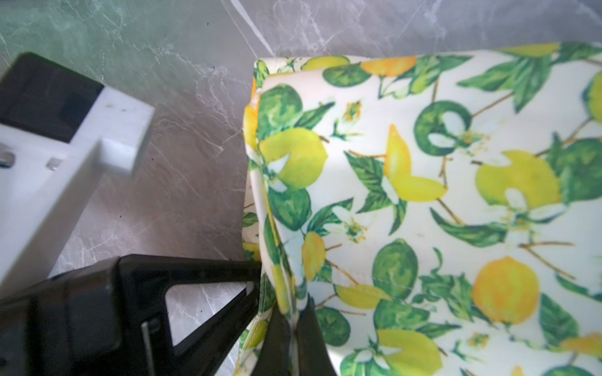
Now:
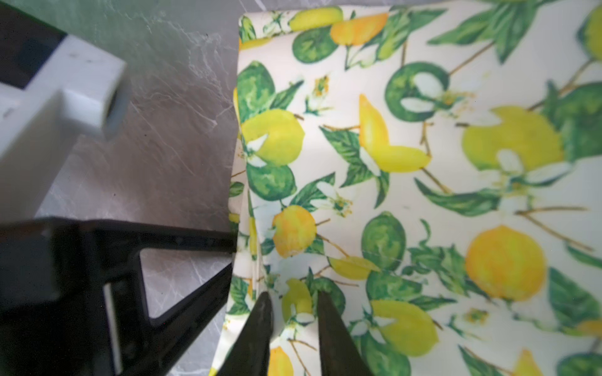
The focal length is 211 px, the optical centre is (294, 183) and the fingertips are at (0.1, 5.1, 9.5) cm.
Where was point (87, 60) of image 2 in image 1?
[122, 109]
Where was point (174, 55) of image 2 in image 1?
[182, 85]
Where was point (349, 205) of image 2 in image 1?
[364, 231]
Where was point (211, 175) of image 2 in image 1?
[218, 197]
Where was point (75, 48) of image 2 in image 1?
[111, 99]
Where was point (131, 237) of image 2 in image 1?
[161, 274]
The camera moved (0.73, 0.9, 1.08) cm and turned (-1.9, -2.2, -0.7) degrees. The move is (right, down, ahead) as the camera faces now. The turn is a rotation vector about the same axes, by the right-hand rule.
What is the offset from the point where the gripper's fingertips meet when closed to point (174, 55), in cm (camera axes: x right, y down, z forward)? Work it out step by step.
In image 1: (182, 85)
Lens distortion: small, but non-square pixels can throw off triangulation
Depth by eye: about 15.1 cm
Right of the camera: about -8.6 cm
Down from the camera: about -8.6 cm
From the fingertips = (right, down, depth) - fingertips = (-8.6, -8.6, 15.1) - (0.1, 5.1, 9.5) = (-8.7, -13.7, 5.6) cm
Is that point where the fingertips would close? no
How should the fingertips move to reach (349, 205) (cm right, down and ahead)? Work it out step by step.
In image 1: (364, 231)
Lens distortion: small, but non-square pixels can throw off triangulation
Depth by eye: about 9.6 cm
Right of the camera = (x - centre x) * depth / focal length = (349 - 294) * 9.6 / 211 = 2.5 cm
Down from the camera = (y - centre y) * depth / focal length = (205 - 183) * 9.6 / 211 = 1.0 cm
From the fingertips = (right, down, depth) - fingertips = (2.5, 1.0, 9.6) - (0.1, 5.1, 9.5) = (2.4, -4.1, 0.1) cm
Is that point where the fingertips would close? no
